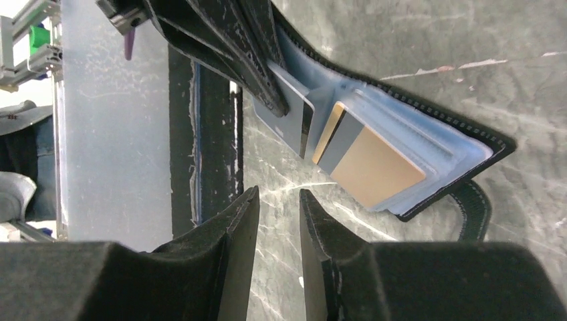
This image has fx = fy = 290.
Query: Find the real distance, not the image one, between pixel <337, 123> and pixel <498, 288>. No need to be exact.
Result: around 12 cm
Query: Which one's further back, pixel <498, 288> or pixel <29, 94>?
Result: pixel <29, 94>
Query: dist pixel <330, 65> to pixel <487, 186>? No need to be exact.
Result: around 13 cm
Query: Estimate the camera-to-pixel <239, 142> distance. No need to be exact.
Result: around 30 cm
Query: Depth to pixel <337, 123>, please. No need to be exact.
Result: around 15 cm
